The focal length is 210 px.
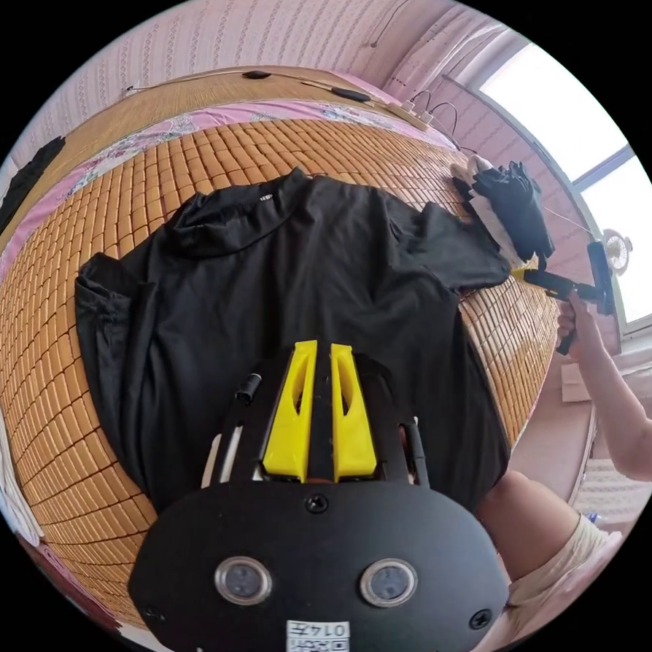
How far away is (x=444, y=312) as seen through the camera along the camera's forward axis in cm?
26.8

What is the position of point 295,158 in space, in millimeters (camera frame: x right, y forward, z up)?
(-51, 282, 285)

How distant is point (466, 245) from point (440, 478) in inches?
16.96

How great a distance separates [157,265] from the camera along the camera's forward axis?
0.17 m

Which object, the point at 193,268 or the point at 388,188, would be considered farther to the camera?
the point at 388,188

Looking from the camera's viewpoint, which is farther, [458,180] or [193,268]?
[458,180]

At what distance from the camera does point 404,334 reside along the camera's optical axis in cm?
24.2

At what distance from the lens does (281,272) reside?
0.22 metres

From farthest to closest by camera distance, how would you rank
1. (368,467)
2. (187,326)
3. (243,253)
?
(243,253) > (187,326) > (368,467)

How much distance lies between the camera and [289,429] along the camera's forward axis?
69 mm

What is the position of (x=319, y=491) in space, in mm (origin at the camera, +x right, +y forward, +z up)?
(-2, 45, -45)

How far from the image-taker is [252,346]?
0.620ft

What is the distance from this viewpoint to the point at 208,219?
20.0 cm

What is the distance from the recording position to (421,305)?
0.867 ft

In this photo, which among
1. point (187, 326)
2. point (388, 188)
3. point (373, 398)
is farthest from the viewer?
point (388, 188)

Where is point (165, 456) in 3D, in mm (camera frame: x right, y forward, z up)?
(-146, 127, -114)

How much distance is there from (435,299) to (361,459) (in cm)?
27.4

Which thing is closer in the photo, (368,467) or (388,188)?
(368,467)

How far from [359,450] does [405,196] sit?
16.72 inches

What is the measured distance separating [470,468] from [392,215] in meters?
0.41

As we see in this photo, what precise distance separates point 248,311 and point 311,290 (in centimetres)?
7.2

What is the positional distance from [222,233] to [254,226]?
40mm

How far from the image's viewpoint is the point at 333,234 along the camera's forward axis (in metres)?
0.25
